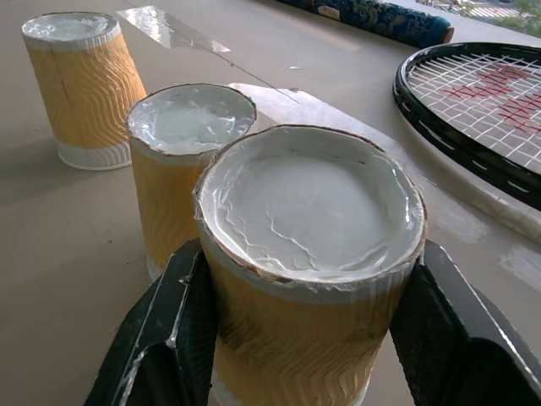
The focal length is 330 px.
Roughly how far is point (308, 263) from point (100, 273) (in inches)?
5.76

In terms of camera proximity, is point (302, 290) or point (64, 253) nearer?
point (302, 290)

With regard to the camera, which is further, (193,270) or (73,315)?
(73,315)

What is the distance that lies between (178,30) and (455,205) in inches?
14.87

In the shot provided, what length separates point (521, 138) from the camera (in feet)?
0.813

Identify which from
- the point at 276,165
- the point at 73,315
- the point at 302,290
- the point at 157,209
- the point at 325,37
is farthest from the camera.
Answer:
the point at 325,37

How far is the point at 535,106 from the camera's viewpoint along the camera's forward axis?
0.933 feet

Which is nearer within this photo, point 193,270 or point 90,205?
point 193,270

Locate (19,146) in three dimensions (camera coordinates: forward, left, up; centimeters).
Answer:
(24.4, 18.4, 4.2)

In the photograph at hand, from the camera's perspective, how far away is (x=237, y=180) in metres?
0.086

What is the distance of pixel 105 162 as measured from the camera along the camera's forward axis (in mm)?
221

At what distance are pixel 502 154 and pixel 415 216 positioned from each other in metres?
0.209

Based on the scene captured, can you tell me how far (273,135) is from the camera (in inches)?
3.63

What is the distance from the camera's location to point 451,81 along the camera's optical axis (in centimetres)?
31.1

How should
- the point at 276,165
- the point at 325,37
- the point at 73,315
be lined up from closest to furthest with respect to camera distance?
the point at 276,165
the point at 73,315
the point at 325,37

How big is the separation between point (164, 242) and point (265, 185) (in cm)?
6.9

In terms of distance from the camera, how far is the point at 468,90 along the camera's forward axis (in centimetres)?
30.0

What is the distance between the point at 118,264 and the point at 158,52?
0.278m

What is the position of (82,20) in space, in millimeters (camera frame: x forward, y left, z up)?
(196, 110, 108)

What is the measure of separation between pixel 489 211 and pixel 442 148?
0.055 m

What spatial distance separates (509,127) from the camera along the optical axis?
0.258m

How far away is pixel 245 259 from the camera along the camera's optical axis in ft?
0.225

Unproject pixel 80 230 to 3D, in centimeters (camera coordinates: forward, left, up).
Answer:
(19.5, 11.0, -1.6)
